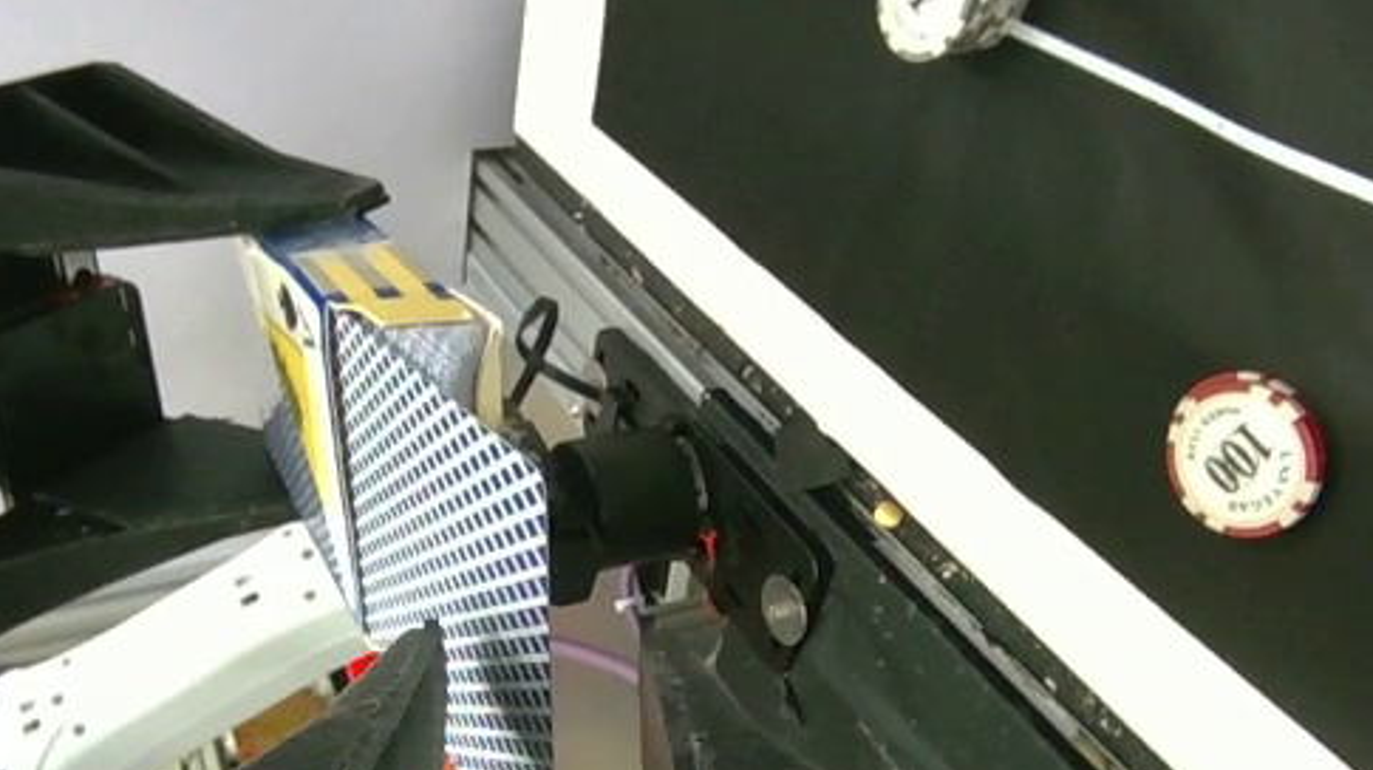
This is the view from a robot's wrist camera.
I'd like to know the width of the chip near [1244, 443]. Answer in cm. Somewhere near 3.8 cm.
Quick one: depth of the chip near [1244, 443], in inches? Looks like 10.9 in.
